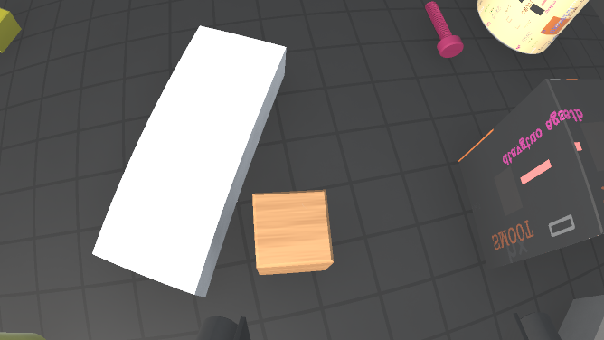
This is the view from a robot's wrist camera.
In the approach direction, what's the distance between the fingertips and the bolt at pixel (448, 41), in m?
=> 0.196 m more.
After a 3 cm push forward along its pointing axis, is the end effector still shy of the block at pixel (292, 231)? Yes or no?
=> yes
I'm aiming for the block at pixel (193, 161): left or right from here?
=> Left, I think.
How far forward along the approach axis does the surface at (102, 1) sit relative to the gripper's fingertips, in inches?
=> About 7.8 in along the axis.
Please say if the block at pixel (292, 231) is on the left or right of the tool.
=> From what I can see, left.
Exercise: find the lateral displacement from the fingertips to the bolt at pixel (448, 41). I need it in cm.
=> 5.9 cm right or so.
